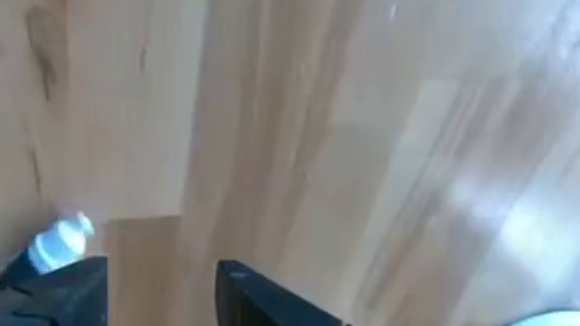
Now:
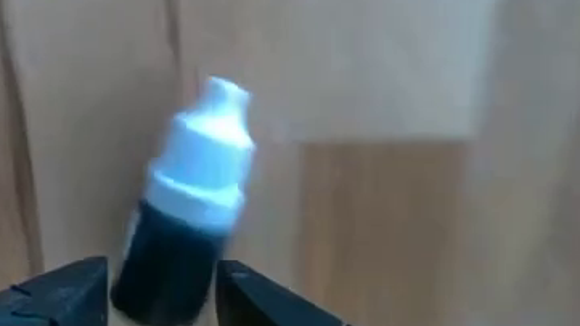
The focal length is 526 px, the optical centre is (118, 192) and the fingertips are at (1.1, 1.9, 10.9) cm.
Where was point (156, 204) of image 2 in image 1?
[39, 268]
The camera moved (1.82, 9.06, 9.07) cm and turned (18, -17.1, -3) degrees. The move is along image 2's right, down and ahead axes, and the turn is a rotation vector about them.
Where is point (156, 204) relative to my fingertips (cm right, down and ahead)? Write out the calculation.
Same point in image 1: (39, 268)
Lens distortion: small
With the camera's turn undone = (39, 268) rotated by (-18, 17.1, 3) degrees = (189, 451)
Shift in y = 451 − 204 = 247 px
Pixels from centre = 451 − 192 = 259 px
Depth = (focal length × move down − pixels from centre × move ahead) ÷ shift = (526 × 9.06 − 259 × 9.07) ÷ 247 = (4765.56 − 2349.13) ÷ 247 = 2416.43 ÷ 247 = 9.8 cm
Right of the camera = (x − centre x) × depth ÷ focal length = (156 − 118) × 9.8 ÷ 526 = 0.7 cm
Down from the camera = (y − centre y) × depth ÷ focal length = (204 − 192) × 9.8 ÷ 526 = 0.2 cm
From the fingertips = (right, down, depth) − fingertips = (0.7, 0.2, 9.8) − (1.1, 1.9, 10.9) = (-0.4, -1.7, -1.1) cm
Is that point where the fingertips would close? no
